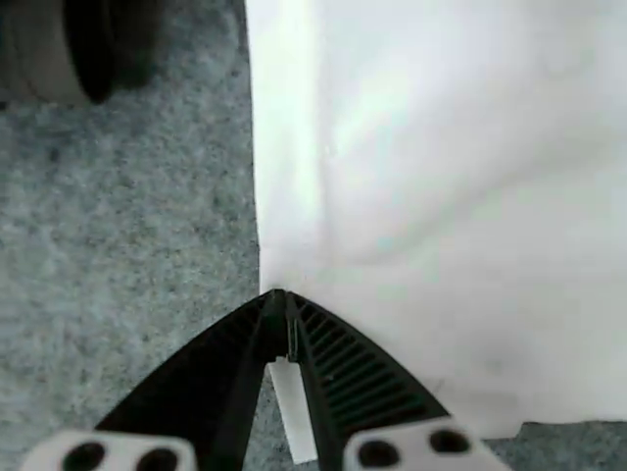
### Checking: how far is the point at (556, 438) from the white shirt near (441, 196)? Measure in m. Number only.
0.081

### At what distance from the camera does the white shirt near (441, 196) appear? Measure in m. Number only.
0.121

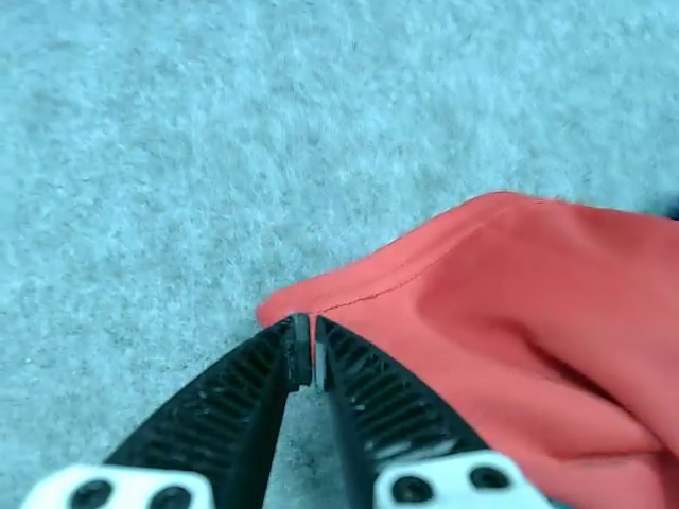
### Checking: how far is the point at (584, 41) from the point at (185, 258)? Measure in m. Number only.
0.210

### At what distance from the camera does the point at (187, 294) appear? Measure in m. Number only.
0.180

